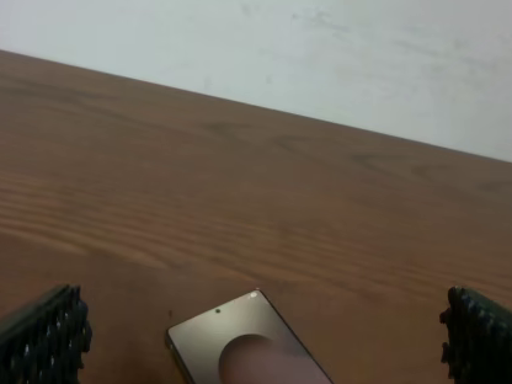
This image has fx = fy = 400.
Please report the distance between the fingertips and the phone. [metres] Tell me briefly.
I'd put it at 0.185 meters.
